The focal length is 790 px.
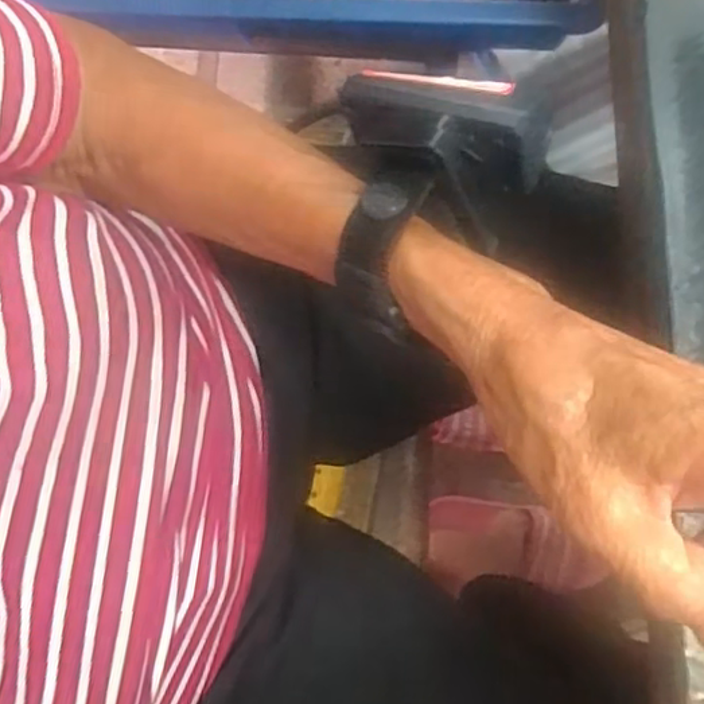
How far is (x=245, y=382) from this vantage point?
384mm

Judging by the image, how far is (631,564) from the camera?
0.202 meters

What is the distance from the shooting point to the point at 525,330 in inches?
8.53

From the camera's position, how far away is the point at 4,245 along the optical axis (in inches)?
10.89

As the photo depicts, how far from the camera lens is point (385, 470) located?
0.539 m

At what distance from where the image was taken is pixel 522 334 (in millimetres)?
216

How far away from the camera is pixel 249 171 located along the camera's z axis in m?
0.267

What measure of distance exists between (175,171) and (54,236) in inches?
1.98

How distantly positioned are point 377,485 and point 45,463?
27.5 centimetres

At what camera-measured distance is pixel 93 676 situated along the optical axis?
0.307 m

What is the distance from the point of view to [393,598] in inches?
17.92

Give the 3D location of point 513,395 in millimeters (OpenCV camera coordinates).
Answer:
(44, 10, 211)

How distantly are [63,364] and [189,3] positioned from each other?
0.239 meters

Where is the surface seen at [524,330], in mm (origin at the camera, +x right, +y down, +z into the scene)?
(49, -7, 217)

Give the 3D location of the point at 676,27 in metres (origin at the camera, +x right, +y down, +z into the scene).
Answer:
(0.133, -0.133, 0.295)

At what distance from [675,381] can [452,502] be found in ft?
2.442
